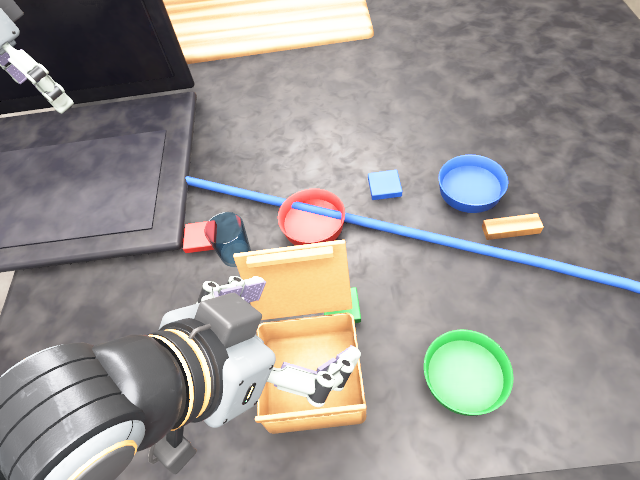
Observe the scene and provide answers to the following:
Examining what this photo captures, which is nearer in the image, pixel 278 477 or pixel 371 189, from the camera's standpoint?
pixel 278 477

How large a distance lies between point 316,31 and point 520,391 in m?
0.853

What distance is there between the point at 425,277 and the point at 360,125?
1.152ft

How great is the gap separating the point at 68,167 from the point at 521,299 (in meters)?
0.827

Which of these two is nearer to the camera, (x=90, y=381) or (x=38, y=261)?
(x=90, y=381)

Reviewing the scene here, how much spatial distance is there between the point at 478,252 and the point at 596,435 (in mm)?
278

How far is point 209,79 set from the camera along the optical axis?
1035 mm

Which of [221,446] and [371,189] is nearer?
[221,446]

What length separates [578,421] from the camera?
575mm

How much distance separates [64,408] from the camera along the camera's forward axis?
225 mm

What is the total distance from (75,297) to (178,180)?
26.0cm

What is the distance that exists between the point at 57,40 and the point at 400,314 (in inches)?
31.38

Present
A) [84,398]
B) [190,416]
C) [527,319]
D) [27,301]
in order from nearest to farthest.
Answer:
[84,398] → [190,416] → [527,319] → [27,301]

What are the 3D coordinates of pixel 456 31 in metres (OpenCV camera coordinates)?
(0.304, -0.464, 1.043)

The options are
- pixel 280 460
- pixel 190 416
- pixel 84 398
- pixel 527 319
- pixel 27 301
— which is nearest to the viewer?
pixel 84 398

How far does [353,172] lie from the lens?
2.754 ft

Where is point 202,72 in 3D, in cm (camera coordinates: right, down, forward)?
(-26.4, -37.6, 105.2)

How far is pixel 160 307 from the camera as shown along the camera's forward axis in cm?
72.4

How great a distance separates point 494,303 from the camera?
673mm

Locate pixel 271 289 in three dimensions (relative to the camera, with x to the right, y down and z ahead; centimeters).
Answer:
(-6.0, 6.2, 58.3)

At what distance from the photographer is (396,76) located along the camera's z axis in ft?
3.205

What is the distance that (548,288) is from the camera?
2.222 feet

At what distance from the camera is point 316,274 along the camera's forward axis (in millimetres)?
568
